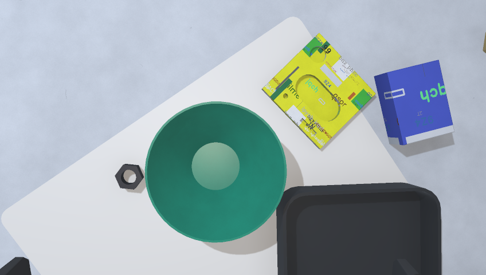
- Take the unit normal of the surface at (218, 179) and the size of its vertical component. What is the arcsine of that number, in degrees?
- around 90°
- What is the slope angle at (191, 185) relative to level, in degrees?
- around 53°
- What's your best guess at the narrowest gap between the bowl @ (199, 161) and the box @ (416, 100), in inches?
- around 5 inches
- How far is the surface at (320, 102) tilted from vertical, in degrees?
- around 90°
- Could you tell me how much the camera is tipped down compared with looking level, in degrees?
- around 85°
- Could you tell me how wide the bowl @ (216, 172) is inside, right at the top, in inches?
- around 5 inches
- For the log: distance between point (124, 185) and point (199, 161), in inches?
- around 3 inches
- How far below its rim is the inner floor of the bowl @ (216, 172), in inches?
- around 2 inches
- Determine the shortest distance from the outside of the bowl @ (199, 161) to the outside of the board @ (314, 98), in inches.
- around 2 inches
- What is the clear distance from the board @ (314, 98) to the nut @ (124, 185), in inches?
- around 6 inches
